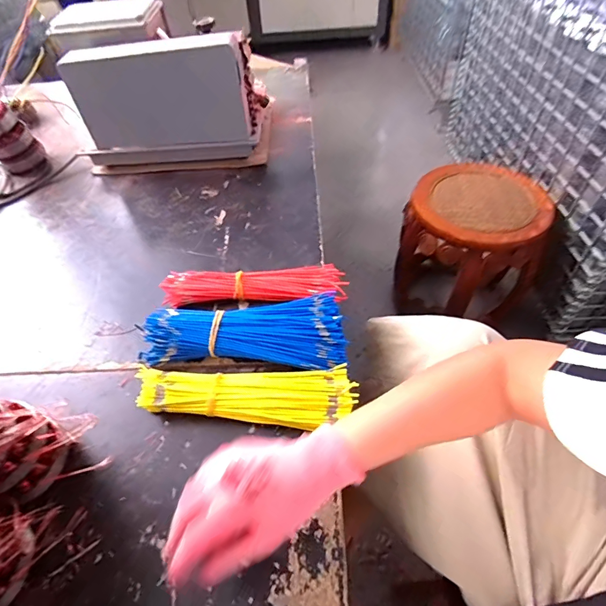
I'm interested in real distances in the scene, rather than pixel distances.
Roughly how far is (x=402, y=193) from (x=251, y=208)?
1.366 m

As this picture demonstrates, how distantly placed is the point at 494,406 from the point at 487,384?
0.024 m

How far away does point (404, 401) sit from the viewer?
338mm

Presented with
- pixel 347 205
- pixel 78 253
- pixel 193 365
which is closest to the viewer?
pixel 193 365

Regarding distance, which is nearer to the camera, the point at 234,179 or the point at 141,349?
the point at 141,349

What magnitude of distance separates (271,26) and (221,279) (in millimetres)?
2514

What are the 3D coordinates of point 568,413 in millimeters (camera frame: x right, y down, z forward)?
(193, 80, 280)

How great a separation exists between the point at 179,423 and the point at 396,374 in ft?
0.963

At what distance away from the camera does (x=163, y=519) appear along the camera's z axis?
0.381 metres

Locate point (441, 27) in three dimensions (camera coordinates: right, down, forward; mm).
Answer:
(574, -1140, 1598)

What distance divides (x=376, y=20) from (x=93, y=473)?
9.320 feet

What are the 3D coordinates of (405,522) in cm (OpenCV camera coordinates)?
(12.1, 25.9, 45.6)

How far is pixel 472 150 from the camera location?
1357 millimetres

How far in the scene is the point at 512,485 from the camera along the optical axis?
16.50 inches

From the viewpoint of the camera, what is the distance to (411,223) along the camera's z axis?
97.3 cm

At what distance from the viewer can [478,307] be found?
3.834 ft

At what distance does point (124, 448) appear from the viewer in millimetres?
420

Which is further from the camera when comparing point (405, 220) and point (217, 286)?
point (405, 220)

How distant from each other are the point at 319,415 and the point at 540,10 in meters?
1.094

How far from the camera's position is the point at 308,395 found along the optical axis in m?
0.425

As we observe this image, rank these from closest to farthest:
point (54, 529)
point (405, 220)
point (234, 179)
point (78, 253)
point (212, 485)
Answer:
point (212, 485) → point (54, 529) → point (78, 253) → point (234, 179) → point (405, 220)

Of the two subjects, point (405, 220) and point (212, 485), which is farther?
point (405, 220)

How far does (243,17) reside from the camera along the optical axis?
232.5 cm
